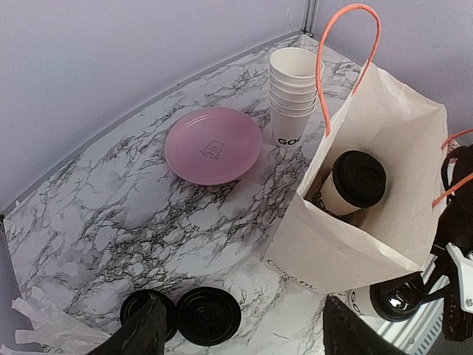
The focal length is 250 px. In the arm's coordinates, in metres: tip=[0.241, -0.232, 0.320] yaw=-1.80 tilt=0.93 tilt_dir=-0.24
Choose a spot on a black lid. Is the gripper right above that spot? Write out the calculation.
Black lid: pixel (209, 313)
Where the gripper would land: (243, 309)
Error right in the picture ≈ -0.051 m
Error up in the picture ≈ -0.008 m
Picture right, in the arm's axes = (cos(yaw), sin(yaw)) = (cos(-1.80), sin(-1.80)) = (-0.227, -0.974)
Picture up, in the arm's axes = (-sin(yaw), cos(yaw)) = (0.974, -0.227)
Move = error right · picture right + error up · picture up = -0.051 · (-0.227, -0.974) + (-0.008) · (0.974, -0.227) = (0.004, 0.051) m
Target = tip + move = (0.241, -0.232) + (0.004, 0.051) = (0.245, -0.181) m
Distance to move = √(0.004² + 0.051²) = 0.051 m
Lined up (within 0.02 m)? 0.051 ≥ 0.02, so no
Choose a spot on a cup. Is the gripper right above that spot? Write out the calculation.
Cup: pixel (288, 127)
Where the gripper would land: (243, 309)
Error right in the picture ≈ 0.087 m
Error up in the picture ≈ 0.305 m
Picture right, in the arm's axes = (cos(yaw), sin(yaw)) = (cos(-1.80), sin(-1.80)) = (-0.227, -0.974)
Picture up, in the arm's axes = (-sin(yaw), cos(yaw)) = (0.974, -0.227)
Move = error right · picture right + error up · picture up = 0.087 · (-0.227, -0.974) + 0.305 · (0.974, -0.227) = (0.277, -0.154) m
Target = tip + move = (0.241, -0.232) + (0.277, -0.154) = (0.518, -0.386) m
Distance to move = √(0.277² + (-0.154)²) = 0.317 m
Lined up (within 0.02 m)? 0.317 ≥ 0.02, so no
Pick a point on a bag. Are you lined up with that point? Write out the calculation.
Bag: pixel (386, 121)
Where the gripper would land: (243, 309)
Error right in the picture ≈ 0.192 m
Error up in the picture ≈ 0.207 m
Picture right, in the arm's axes = (cos(yaw), sin(yaw)) = (cos(-1.80), sin(-1.80)) = (-0.227, -0.974)
Picture up, in the arm's axes = (-sin(yaw), cos(yaw)) = (0.974, -0.227)
Move = error right · picture right + error up · picture up = 0.192 · (-0.227, -0.974) + 0.207 · (0.974, -0.227) = (0.158, -0.234) m
Target = tip + move = (0.241, -0.232) + (0.158, -0.234) = (0.399, -0.466) m
Distance to move = √(0.158² + (-0.234)²) = 0.282 m
Lined up (within 0.02 m)? 0.282 ≥ 0.02, so no
